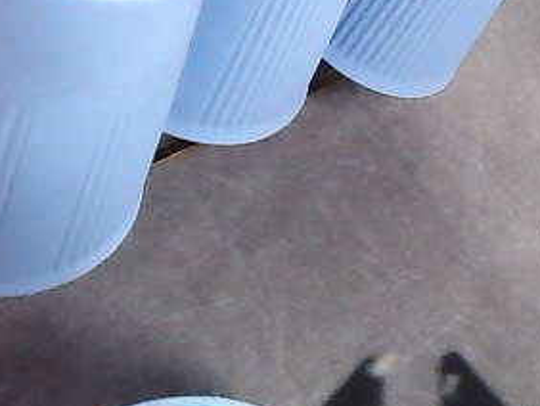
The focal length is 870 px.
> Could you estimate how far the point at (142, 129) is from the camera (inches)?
8.5 in
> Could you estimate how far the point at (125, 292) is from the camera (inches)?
12.3 in
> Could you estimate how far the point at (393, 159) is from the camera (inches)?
15.2 in
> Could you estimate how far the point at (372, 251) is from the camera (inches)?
14.2 in
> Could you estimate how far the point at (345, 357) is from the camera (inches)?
13.2 in
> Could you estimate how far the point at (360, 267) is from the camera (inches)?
14.0 in
